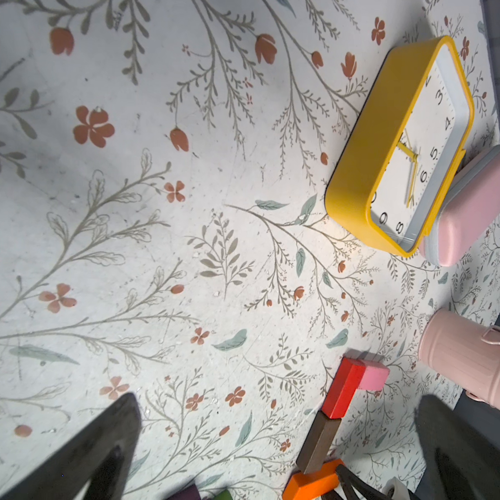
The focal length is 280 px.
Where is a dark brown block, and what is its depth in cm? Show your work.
Location: (323, 429)
Endpoints: (305, 474), (328, 418)
Size in pixels = √((328 − 305)² + (474 − 418)²) = 61 px
Actual size ≈ 6.1 cm
Distance = focal length × actual size ÷ size in pixels = 280 × 6.1 ÷ 61 = 28.0 cm
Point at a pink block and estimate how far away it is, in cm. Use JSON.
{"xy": [376, 373], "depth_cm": 32.7}
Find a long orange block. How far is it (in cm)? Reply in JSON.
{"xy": [310, 485], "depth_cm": 30.3}
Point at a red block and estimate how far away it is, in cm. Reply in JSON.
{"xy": [348, 376], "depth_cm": 29.3}
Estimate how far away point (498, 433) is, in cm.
62.3
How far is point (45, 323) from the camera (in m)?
0.14
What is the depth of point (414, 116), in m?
0.23
